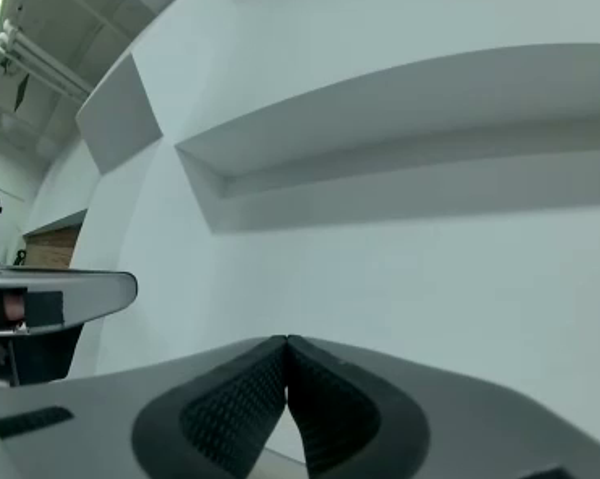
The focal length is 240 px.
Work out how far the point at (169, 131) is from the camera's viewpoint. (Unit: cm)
43.9 cm

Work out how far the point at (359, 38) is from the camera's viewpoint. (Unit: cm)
29.9 cm

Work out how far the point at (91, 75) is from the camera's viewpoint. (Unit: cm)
169.5 cm

